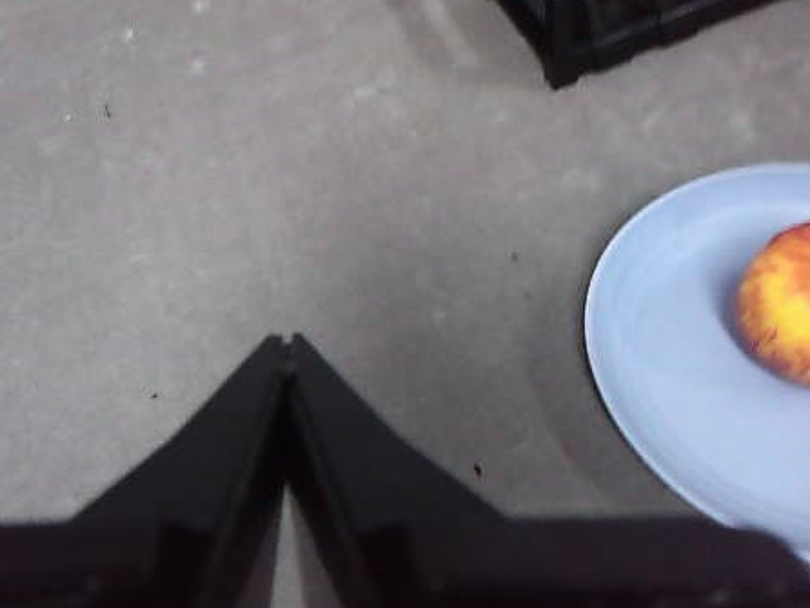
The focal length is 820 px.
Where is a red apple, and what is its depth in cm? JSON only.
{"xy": [798, 302], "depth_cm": 35.4}
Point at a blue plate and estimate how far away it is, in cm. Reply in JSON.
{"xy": [680, 358], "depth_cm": 40.1}
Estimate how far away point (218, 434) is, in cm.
9.5
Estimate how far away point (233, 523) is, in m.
0.082
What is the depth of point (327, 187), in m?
0.527
